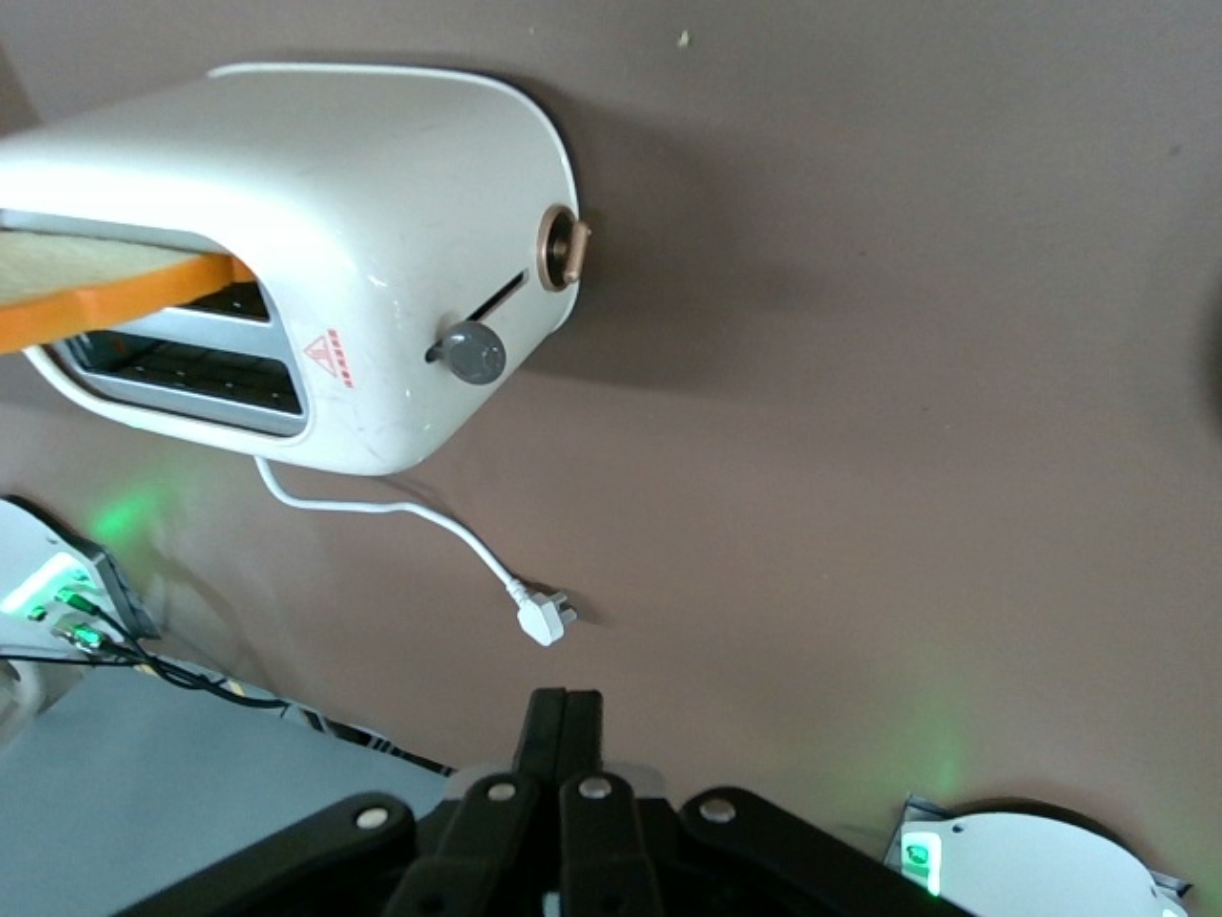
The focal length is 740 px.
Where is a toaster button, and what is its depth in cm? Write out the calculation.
Position in the image: (470, 352)
Opposite edges: (442, 334), (502, 371)
Span in pixels = sqrt((502 - 442)^2 + (371 - 334)^2) = 70 px
Real span: about 2.5 cm
Depth = focal length * real span / span in pixels = 740 * 2.5 / 70 = 26.4 cm
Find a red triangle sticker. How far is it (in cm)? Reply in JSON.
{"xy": [331, 352], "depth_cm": 26.1}
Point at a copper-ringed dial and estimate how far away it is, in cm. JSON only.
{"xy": [562, 247], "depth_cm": 34.0}
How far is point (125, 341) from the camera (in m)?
0.337
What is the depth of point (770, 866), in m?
0.090
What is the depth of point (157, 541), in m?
0.757
